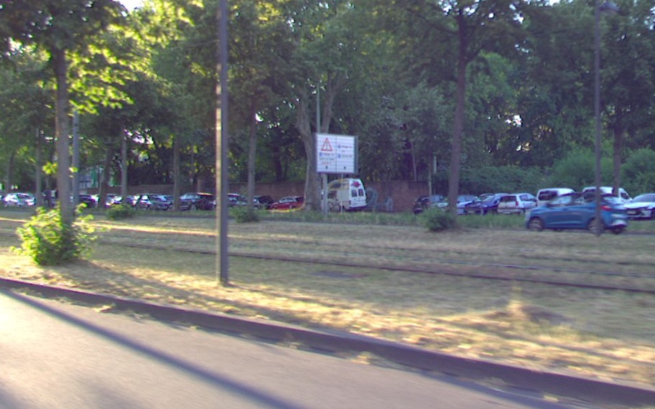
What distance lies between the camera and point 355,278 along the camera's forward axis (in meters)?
11.7

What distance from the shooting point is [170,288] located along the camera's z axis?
403 inches

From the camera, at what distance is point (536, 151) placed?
72488 mm

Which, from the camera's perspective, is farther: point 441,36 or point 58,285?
point 441,36

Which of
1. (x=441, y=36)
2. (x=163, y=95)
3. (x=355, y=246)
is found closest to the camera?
(x=355, y=246)

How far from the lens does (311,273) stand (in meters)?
12.5

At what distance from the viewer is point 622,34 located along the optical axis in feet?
82.6

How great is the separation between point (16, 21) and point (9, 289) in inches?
152

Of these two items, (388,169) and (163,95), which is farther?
(388,169)

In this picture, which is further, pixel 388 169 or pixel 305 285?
pixel 388 169

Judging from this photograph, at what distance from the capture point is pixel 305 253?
16109mm

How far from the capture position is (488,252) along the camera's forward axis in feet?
50.4

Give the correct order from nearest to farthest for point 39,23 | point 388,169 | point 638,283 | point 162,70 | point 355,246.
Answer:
point 638,283, point 39,23, point 355,246, point 162,70, point 388,169

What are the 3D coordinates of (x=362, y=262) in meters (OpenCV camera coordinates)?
(0.69, 1.07, 13.83)

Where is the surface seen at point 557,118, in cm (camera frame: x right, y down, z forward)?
(2293, -840, 6874)

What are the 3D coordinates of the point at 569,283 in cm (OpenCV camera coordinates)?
(352, 113, 1006)

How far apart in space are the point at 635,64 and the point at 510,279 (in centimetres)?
1799

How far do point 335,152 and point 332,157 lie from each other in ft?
1.17

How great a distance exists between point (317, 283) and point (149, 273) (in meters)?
3.71

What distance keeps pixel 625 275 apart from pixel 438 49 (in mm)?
12581

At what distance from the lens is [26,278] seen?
12058 mm

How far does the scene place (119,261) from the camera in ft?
49.7

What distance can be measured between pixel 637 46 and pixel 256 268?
18930 mm
